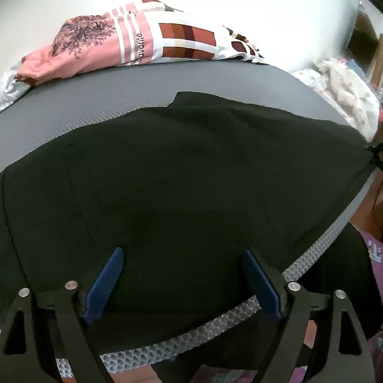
Say the depth of pixel (162, 323).
Answer:
about 9.3 cm
As seen in the photo, which lies farther from the camera: pixel (92, 127) or pixel (84, 270)?
Answer:
pixel (92, 127)
Which is closer: pixel (239, 153), pixel (283, 94)?
Answer:
pixel (239, 153)
How distant is pixel (140, 242) from pixel (162, 323)?
Answer:
about 5.7 cm
I'd like the distance from the camera to pixel (140, 242).
Answer:
about 11.5 cm
Work out how far pixel (164, 285) is from the camera's viewpoint.
Answer:
about 10.4 cm
